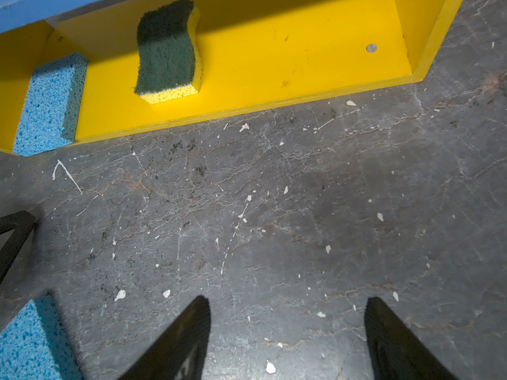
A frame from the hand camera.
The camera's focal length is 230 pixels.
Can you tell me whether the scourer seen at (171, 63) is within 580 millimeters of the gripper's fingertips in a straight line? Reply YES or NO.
YES
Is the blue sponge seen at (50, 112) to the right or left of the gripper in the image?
left
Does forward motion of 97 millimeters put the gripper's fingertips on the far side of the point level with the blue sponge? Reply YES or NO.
NO
